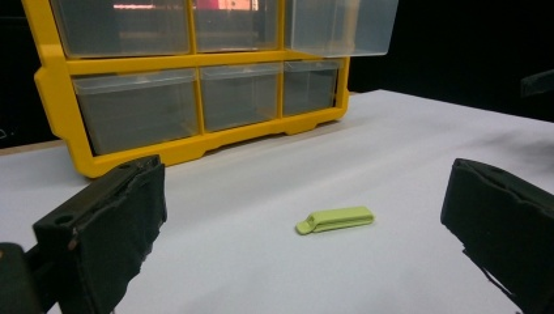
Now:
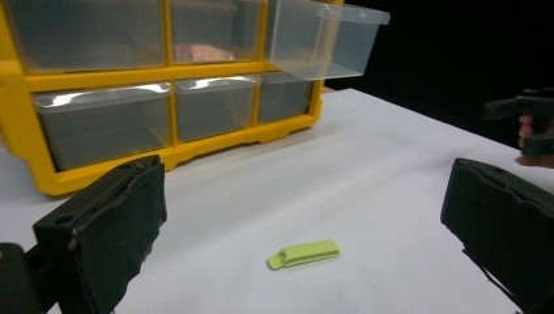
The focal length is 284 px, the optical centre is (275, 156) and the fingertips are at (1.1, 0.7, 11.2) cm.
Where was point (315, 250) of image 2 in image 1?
[346, 214]
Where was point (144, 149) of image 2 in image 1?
[173, 137]
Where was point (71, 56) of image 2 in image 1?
[106, 42]
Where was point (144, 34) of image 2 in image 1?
[171, 23]
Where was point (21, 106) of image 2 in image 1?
[62, 88]
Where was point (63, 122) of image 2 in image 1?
[99, 105]
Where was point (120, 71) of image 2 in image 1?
[150, 57]
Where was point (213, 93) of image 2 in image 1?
[238, 82]
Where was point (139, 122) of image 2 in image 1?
[168, 109]
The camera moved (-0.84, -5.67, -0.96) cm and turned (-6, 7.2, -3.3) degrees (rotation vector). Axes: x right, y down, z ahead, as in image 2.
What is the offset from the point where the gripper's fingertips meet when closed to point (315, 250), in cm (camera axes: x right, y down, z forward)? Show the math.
In image 1: (346, 214)
Lens distortion: small
Corrected for the turn = (346, 214) rotated by (6, -7.2, 3.3) degrees = (306, 185)
Shift in y = 185 − 250 = -65 px
Pixels from centre = 185 − 156 = 29 px
Depth = (focal length × move down − pixels from centre × move ahead) / shift = (284 × (-5.67) − 29 × (-0.96)) / (-65) = (-1610.28 − (-27.84)) / (-65) = -1582.44 / (-65) = 24.3 cm
Right of the camera = (x − centre x) × depth / focal length = (315 − 275) × 24.3 / 284 = 3.4 cm
Down from the camera = (y − centre y) × depth / focal length = (250 − 156) × 24.3 / 284 = 8.0 cm
From the fingertips = (right, down, depth) − fingertips = (3.4, 8.0, 24.3) − (1.1, 0.7, 11.2) = (2.3, 7.3, 13.1) cm
Would closing now pinch that exact spot? no
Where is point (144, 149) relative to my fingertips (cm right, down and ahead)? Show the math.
In image 1: (173, 137)
Lens distortion: small
Corrected for the turn = (173, 137) rotated by (6, -7.2, 3.3) degrees = (131, 97)
Shift in y = 97 − 149 = -52 px
Pixels from centre = 97 − 156 = -59 px
Depth = (focal length × move down − pixels from centre × move ahead) / shift = (284 × (-5.67) − (-59) × (-0.96)) / (-52) = (-1610.28 − 56.64) / (-52) = -1666.92 / (-52) = 32.1 cm
Right of the camera = (x − centre x) × depth / focal length = (144 − 275) × 32.1 / 284 = -14.8 cm
Down from the camera = (y − centre y) × depth / focal length = (149 − 156) × 32.1 / 284 = -0.8 cm
From the fingertips = (right, down, depth) − fingertips = (-14.8, -0.8, 32.1) − (1.1, 0.7, 11.2) = (-15.9, -1.5, 20.9) cm
Would closing now pinch that exact spot? no
